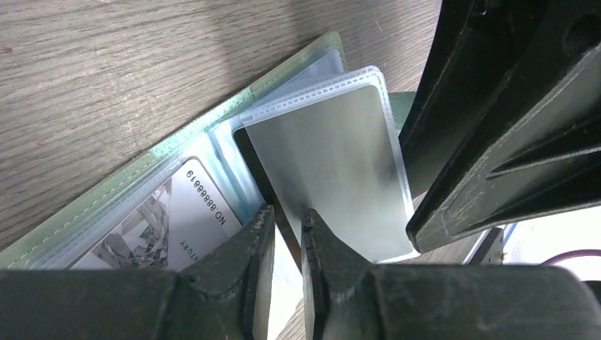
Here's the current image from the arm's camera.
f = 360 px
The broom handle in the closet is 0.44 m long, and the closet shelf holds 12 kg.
How far back from the lens is the point at (x=506, y=59) (m)? Roughly is fine.
0.12m.
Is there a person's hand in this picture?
No, there is no hand visible in the picture.
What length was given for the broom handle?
0.44 m
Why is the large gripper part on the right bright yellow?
The large gripper part on the right is actually black, not yellow.
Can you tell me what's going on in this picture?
Black gripper parts are close to a flat grey panel with a pale rim, next to a white printed piece with a grey faceted pattern, all on a wood-grained surface.
What's the distance from my viewpoint to the point @ (x=330, y=170) (m)? Roughly is fine.
0.14m.
